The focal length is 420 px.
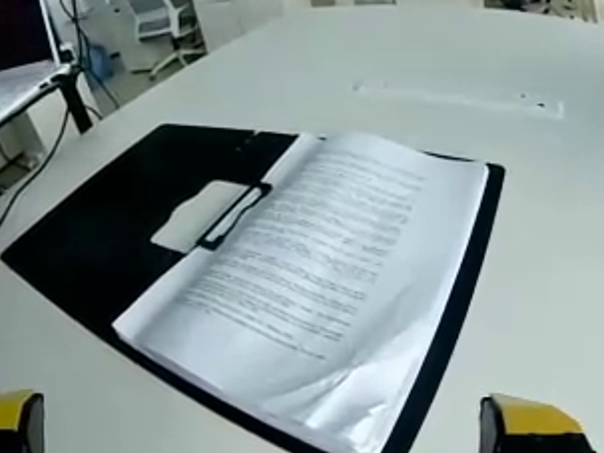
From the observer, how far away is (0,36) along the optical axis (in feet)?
1.901

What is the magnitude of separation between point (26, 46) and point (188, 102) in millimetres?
313

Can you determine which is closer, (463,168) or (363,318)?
(363,318)

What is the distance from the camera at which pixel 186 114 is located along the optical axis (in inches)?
24.67

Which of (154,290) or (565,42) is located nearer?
(154,290)

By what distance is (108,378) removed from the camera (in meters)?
0.270

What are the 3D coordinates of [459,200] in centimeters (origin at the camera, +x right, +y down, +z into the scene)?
(13.9, -2.2, 35.1)

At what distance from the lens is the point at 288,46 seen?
833 mm

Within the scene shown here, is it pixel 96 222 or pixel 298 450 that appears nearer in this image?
pixel 298 450

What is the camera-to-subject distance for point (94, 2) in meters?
3.236

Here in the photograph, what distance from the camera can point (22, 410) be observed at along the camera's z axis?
79mm

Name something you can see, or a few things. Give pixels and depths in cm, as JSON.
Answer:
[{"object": "folder", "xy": [98, 234], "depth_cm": 41.2}, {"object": "pages", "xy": [335, 260], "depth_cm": 31.6}]

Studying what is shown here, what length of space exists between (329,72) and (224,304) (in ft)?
1.599

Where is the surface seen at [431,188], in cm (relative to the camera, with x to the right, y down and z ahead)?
(11.8, -3.4, 36.9)

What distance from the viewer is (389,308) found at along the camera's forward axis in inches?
10.74

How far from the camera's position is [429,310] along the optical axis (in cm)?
26.5

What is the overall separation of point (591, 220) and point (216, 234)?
1.113 feet

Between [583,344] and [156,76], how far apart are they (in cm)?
363.1
